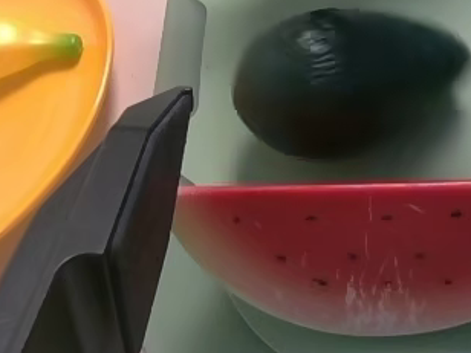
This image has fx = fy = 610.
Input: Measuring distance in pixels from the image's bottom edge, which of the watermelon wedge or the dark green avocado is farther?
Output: the dark green avocado
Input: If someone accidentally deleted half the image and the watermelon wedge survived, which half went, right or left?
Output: left
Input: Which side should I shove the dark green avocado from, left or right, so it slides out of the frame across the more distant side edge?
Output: right
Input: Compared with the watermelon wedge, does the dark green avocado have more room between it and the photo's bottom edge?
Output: yes
